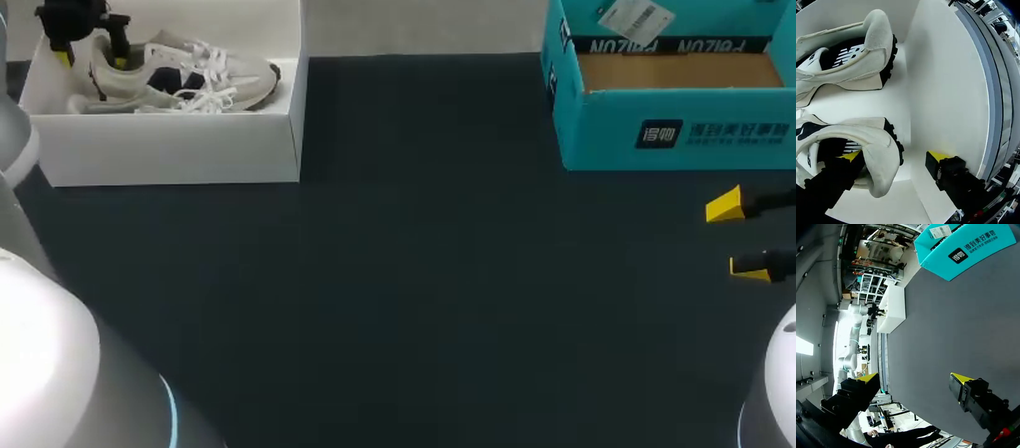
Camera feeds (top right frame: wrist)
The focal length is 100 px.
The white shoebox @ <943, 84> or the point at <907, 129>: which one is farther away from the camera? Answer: The point at <907, 129>.
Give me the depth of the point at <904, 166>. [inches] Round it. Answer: ~7 inches.
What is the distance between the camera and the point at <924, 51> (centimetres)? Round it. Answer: ~10 centimetres.
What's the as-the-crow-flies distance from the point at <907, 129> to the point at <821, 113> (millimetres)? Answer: ~172 millimetres.
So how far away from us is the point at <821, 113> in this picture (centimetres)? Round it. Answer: ~14 centimetres.
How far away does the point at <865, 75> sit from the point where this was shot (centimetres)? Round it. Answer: ~11 centimetres.
